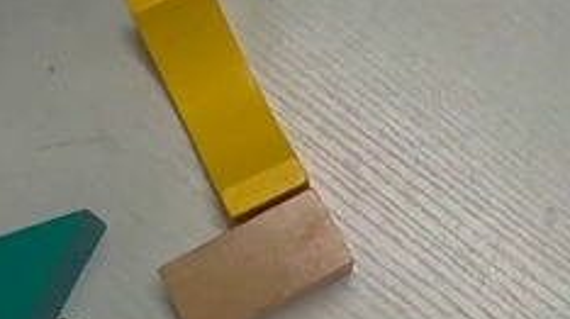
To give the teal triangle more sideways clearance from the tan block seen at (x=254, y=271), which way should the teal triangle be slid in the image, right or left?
Left.

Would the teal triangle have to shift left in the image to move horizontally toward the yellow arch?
No.

